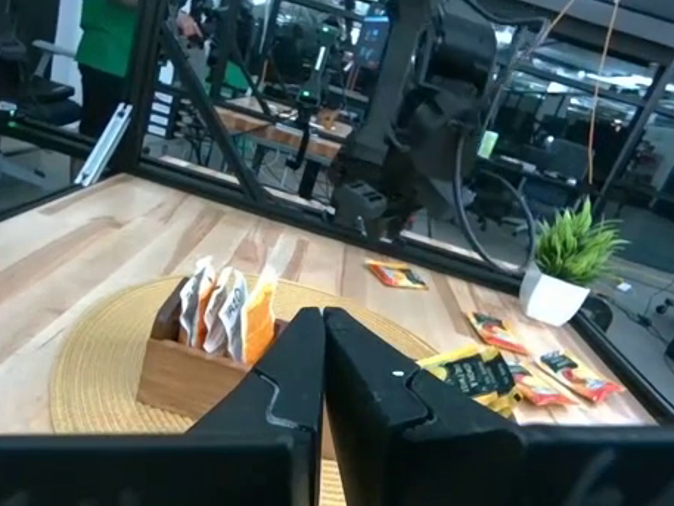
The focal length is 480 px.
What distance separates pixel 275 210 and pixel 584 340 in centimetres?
48.1

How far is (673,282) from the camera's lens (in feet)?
15.09

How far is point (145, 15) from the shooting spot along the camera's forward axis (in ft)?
2.16

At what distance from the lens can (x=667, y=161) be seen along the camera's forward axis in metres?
4.32

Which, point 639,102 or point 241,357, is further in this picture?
point 639,102

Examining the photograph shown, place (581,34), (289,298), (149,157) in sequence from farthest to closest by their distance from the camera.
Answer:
(581,34), (149,157), (289,298)

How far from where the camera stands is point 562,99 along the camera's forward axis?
4111 millimetres

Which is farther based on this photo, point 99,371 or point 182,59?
point 182,59

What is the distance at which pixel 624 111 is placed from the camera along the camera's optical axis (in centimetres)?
409.1

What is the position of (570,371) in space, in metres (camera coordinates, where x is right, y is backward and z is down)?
(0.263, -0.575, 0.135)

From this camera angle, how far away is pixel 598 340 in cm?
68.0

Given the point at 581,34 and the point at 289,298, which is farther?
the point at 581,34

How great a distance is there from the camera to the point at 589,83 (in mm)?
4063

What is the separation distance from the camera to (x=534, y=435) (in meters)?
0.04

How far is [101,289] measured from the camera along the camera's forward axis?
1.363ft

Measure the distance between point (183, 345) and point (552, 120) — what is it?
444.3 centimetres

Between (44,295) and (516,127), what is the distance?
14.222 ft

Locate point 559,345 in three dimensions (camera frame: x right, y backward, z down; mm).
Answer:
(284, -650, 120)

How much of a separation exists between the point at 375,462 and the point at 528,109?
4.54 metres

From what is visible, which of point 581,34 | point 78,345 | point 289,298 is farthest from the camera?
point 581,34

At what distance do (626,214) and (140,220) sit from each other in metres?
4.74

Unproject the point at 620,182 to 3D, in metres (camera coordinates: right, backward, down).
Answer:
(2.435, -4.431, -0.614)

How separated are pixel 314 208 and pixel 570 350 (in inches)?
16.37
